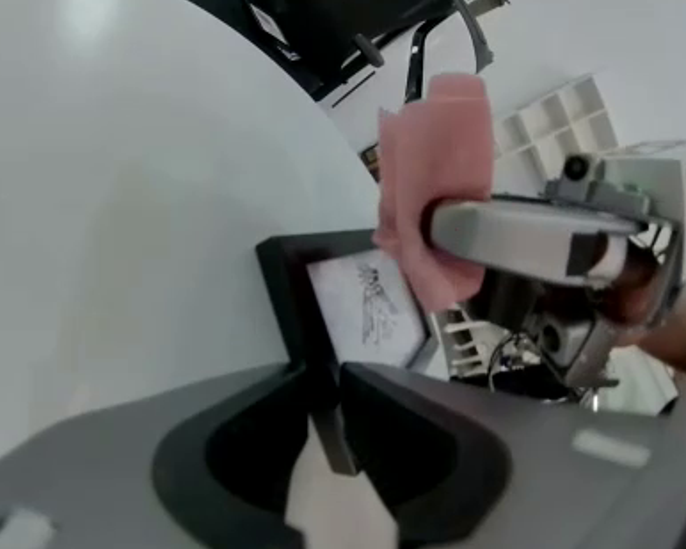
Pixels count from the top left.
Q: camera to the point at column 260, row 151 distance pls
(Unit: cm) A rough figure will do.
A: It's about 14 centimetres away.
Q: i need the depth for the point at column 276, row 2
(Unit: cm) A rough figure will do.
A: 65 centimetres from the camera.
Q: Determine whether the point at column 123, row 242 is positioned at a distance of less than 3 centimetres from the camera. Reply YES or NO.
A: NO
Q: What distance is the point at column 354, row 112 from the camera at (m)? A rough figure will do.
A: Somewhere near 1.06 metres.
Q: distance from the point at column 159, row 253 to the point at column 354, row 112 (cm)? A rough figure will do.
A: It's about 122 centimetres.
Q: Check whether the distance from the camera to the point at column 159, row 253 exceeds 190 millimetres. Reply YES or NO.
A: NO
